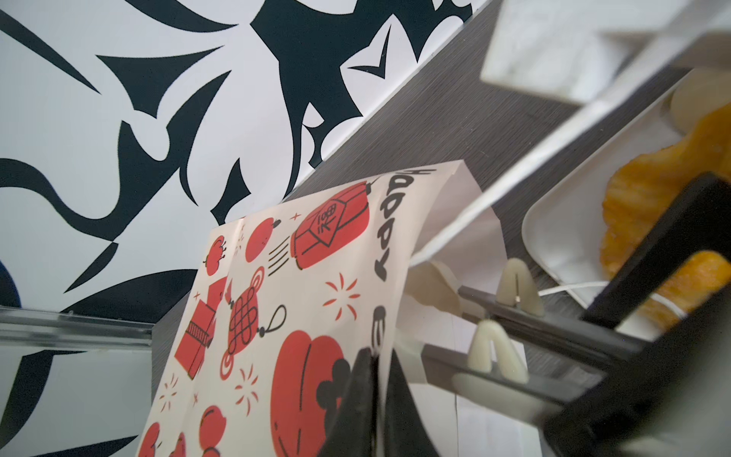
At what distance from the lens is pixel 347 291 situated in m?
0.123

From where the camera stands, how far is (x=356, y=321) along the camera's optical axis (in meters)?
0.111

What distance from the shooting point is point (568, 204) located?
234 mm

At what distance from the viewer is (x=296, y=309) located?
0.144m

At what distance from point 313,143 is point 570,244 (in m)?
0.368

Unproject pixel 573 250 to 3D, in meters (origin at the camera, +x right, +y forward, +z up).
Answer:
(0.170, 0.219, -0.025)

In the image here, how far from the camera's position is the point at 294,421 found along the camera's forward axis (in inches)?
4.59

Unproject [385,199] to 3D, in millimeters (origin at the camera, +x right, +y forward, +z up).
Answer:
(6, 134, 9)

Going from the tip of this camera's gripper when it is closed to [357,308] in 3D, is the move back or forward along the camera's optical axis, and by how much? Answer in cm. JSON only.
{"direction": "forward", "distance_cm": 1.9}

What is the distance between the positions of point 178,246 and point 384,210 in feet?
1.408

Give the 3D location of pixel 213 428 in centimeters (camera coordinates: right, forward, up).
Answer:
(-9.9, 15.6, -12.0)

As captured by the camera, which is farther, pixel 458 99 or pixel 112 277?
pixel 112 277

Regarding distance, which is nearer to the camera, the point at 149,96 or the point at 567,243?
the point at 567,243

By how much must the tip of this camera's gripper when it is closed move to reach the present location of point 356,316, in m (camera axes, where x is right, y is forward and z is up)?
(-0.007, 0.018, 0.011)

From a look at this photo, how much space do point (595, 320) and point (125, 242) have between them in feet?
1.711

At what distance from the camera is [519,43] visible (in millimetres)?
62

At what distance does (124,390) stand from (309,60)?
554 millimetres

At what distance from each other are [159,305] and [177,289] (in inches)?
1.80

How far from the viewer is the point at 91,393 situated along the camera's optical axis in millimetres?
374

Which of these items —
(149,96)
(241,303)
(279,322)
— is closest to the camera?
(279,322)

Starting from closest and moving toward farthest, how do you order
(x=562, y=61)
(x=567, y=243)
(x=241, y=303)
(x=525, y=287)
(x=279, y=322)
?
(x=562, y=61) < (x=525, y=287) < (x=279, y=322) < (x=241, y=303) < (x=567, y=243)

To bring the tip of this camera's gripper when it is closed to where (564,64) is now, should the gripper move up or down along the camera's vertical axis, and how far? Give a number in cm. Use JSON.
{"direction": "up", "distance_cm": 8.4}

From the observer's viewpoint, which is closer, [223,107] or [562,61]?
[562,61]

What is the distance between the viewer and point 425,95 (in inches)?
14.70

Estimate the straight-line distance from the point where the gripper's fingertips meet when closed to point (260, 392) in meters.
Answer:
0.084

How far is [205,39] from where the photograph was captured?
0.287 meters

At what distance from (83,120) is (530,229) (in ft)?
1.546
